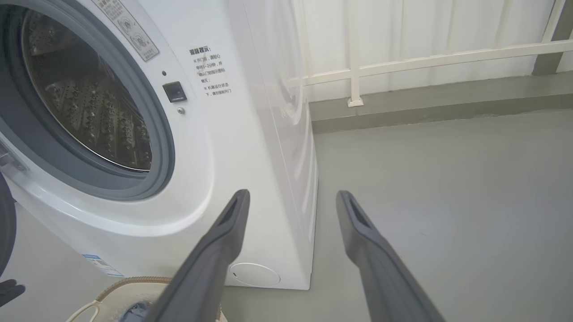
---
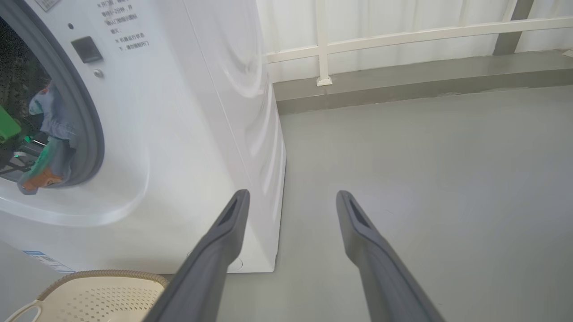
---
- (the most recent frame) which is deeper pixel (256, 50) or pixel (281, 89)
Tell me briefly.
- Probably pixel (281, 89).
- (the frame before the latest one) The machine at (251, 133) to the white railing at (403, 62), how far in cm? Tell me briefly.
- Best guess: 103.0 centimeters.
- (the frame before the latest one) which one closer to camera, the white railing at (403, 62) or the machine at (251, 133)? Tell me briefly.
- Going with the machine.
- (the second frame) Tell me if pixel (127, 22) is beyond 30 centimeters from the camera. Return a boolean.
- false
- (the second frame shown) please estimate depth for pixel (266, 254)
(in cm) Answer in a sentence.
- I'd estimate 44.4 centimeters.
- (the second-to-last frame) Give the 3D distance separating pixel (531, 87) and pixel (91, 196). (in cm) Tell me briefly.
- Estimated: 155.1 centimeters.
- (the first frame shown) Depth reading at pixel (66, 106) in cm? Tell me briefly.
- About 44.7 centimeters.
